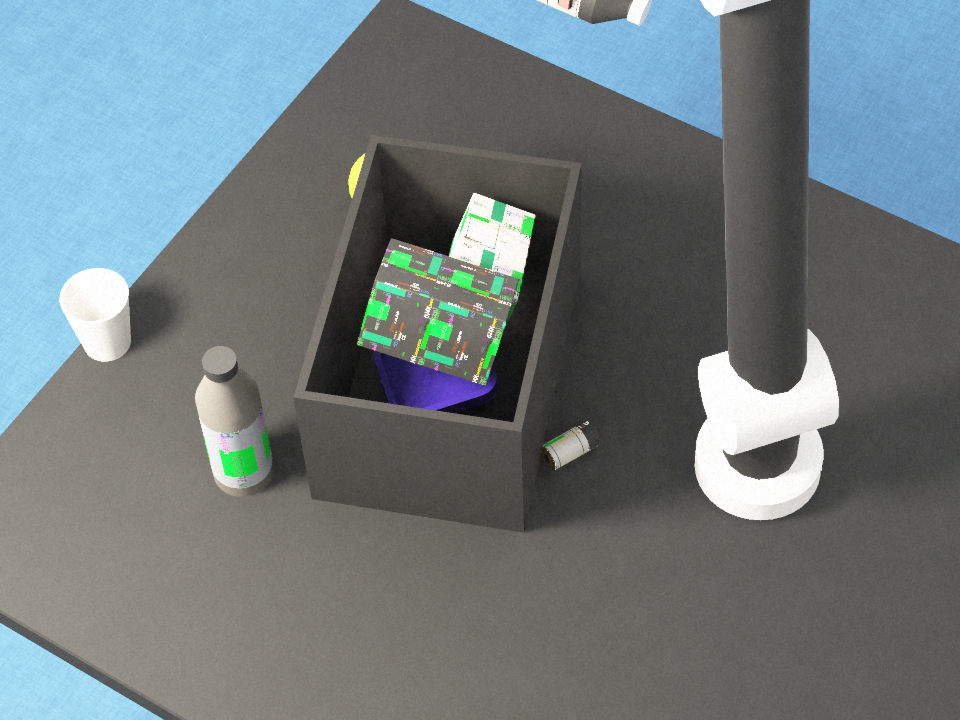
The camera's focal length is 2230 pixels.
(1) Looking at this photo, what's the depth of the box at (x=437, y=311)?
Solution: 1.94 meters
(2) Of the battery at (x=570, y=445) and the spot at (x=45, y=266), which one is farther from the camera?
Solution: the spot at (x=45, y=266)
(3) Depth estimate for the cup at (x=98, y=312), please.
Solution: 2.17 meters
